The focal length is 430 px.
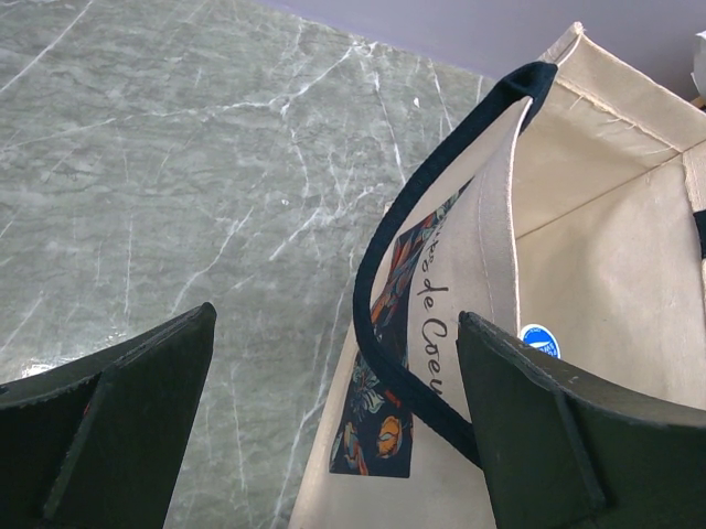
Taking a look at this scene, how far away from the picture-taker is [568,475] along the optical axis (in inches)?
2.84

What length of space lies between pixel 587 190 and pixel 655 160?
56 millimetres

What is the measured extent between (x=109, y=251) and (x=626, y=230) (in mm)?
419

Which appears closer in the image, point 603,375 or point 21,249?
point 603,375

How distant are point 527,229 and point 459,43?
1.056ft

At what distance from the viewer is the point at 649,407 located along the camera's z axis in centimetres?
6.9

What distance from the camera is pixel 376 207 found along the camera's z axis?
1.594 feet

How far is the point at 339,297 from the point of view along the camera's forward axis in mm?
430

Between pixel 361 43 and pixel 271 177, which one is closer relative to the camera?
pixel 271 177

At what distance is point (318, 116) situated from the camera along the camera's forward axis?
1.640 feet

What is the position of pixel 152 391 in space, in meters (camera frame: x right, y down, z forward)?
(-0.048, 0.030, 0.105)

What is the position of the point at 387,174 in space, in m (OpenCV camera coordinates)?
(0.043, -0.109, 0.510)

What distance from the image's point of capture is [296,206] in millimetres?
446

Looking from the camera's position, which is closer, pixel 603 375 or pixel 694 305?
pixel 694 305

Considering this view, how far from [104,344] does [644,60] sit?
80.1 cm

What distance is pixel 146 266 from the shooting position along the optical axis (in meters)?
0.368

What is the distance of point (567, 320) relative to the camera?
353 mm

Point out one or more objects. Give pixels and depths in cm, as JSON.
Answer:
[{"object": "navy handle", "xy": [371, 280], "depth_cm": 28.5}]
